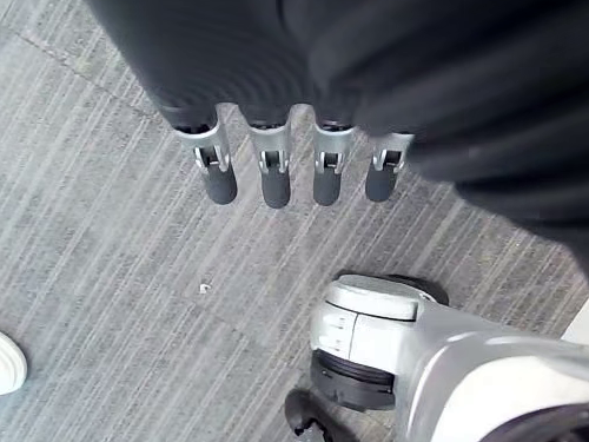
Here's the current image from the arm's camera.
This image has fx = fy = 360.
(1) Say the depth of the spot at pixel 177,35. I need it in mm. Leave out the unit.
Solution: 70
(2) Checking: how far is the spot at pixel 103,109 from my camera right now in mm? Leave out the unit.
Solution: 566
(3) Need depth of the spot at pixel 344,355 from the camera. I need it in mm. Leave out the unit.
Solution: 305
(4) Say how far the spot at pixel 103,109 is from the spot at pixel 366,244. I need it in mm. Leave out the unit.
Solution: 456
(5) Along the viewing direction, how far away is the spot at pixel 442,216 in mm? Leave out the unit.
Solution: 545
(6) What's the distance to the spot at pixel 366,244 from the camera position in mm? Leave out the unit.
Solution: 560
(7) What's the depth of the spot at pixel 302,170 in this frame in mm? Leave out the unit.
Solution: 556
